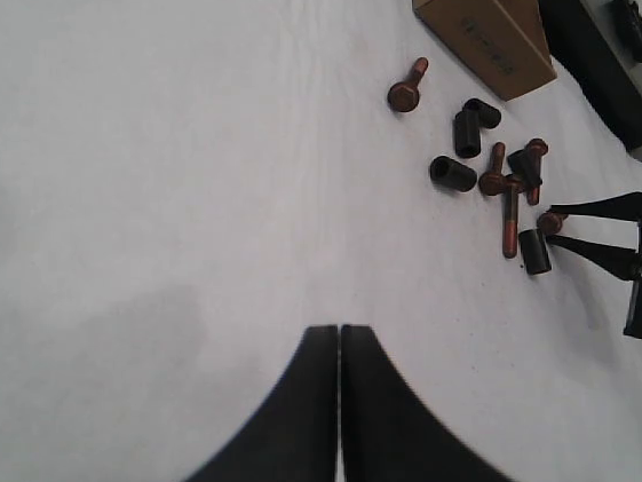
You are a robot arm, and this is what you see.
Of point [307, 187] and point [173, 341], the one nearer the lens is point [173, 341].
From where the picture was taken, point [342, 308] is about 281 mm away.
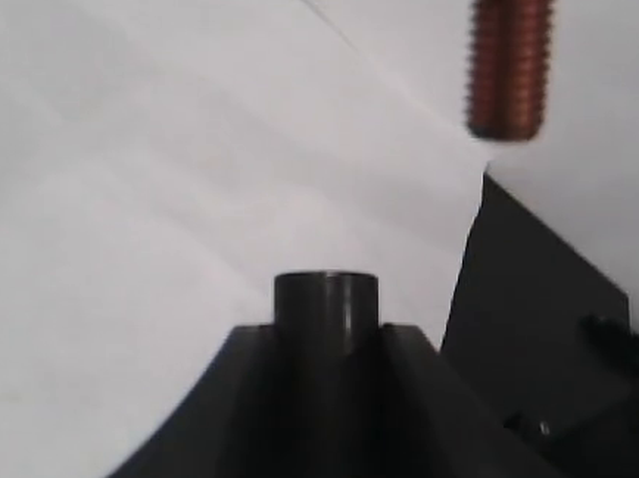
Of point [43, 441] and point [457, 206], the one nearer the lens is point [43, 441].
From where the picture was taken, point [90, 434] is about 364 mm away.
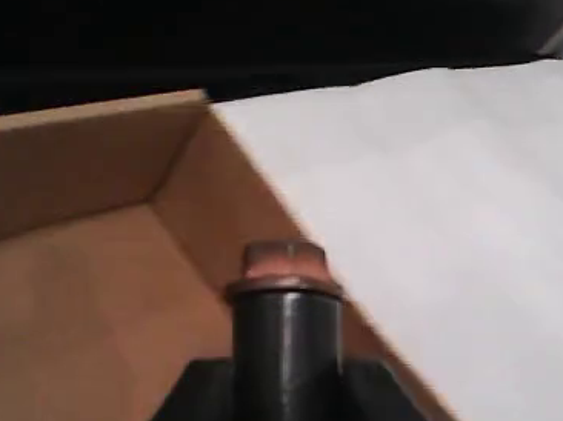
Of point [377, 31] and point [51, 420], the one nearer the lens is point [51, 420].
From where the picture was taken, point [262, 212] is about 237 mm away.
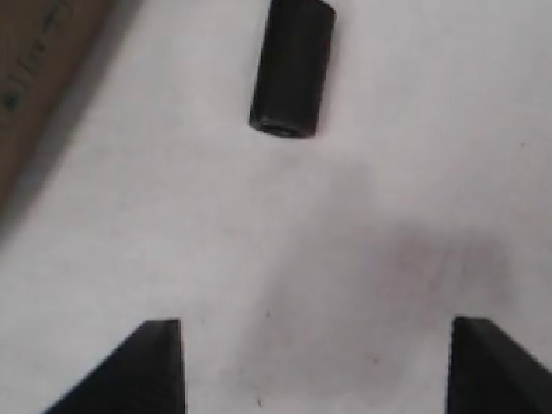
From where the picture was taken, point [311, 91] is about 186 mm away.
